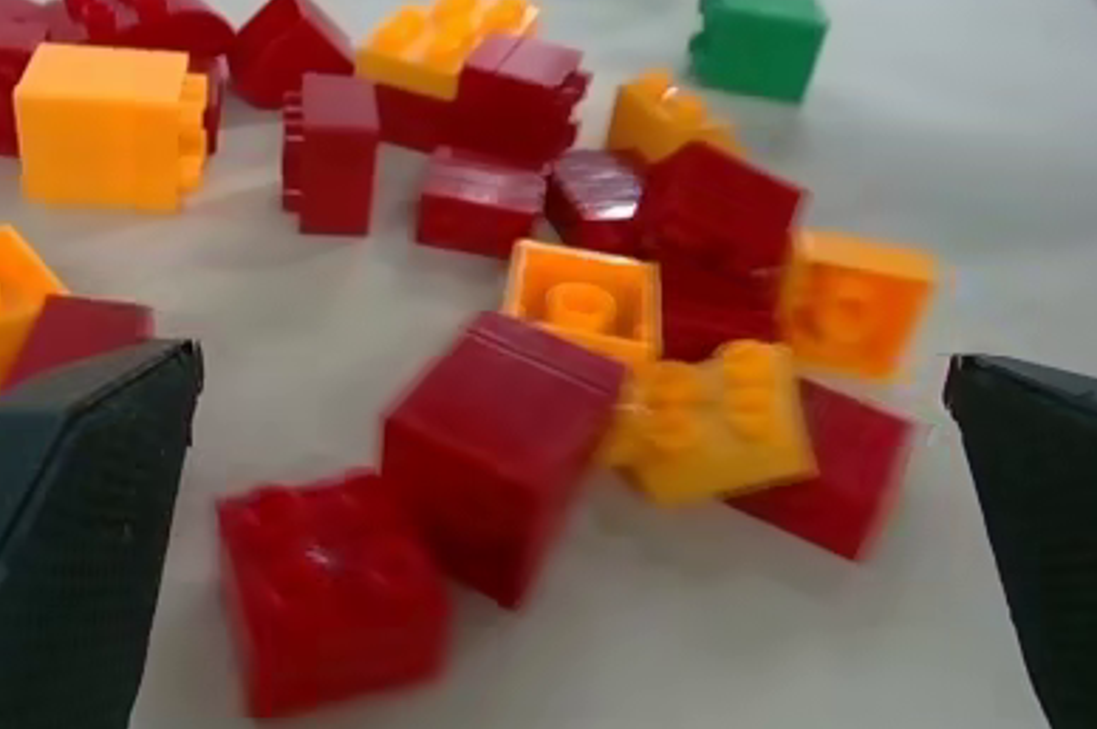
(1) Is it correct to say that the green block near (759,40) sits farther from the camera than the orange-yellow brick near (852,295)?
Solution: yes
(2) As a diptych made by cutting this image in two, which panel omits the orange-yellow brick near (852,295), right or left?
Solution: left
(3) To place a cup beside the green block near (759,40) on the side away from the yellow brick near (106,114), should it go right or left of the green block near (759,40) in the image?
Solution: right
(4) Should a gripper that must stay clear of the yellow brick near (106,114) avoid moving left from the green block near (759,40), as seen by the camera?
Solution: yes
